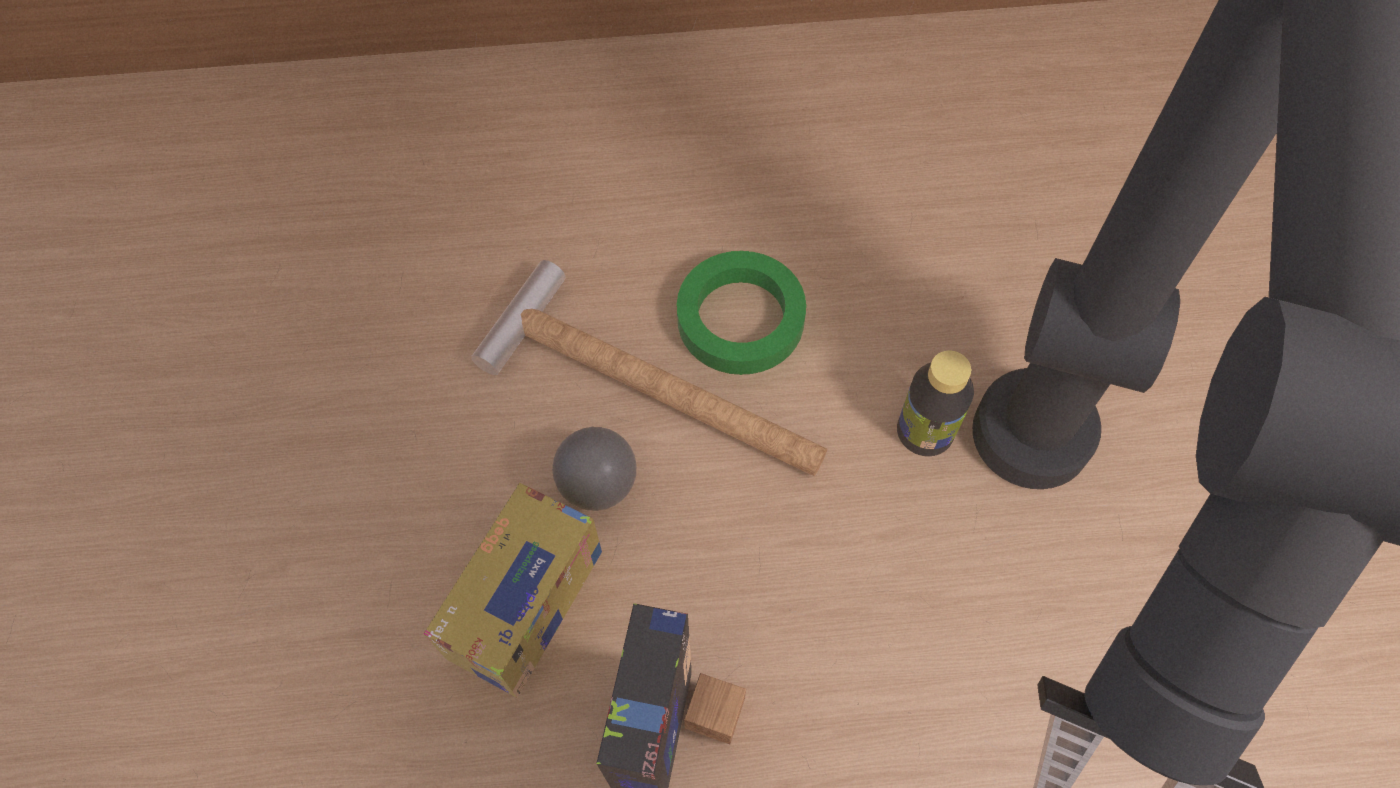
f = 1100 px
What's the depth to the bottle at (936,404)?
=> 0.840 meters.
What's the camera depth reading for the ball at (594,468)?
=> 0.840 meters.
Measure how far the box at (516,589) and the block at (715,708) are from each other.
=> 0.166 meters.
Depth reading at the box at (516,589)?
=> 0.785 meters.
Could you work out the distance between the ball at (594,468) and the bottle at (936,404)?
=> 0.266 meters.
Given the block at (715,708) and the surface at (1385,91), return the one closer to the camera.
=> The surface at (1385,91).
